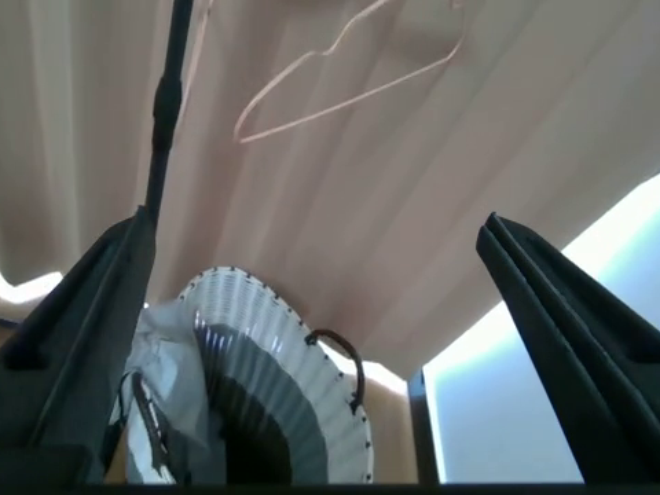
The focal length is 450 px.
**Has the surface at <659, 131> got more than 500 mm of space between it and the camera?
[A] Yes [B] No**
A

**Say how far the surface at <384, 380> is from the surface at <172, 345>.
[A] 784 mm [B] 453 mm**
A

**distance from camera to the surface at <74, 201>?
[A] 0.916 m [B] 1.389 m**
A

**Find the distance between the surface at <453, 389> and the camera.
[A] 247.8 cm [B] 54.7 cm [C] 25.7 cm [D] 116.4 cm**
D

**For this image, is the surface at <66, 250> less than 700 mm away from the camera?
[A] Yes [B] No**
B

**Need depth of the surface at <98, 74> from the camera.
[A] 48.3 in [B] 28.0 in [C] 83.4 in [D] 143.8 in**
B

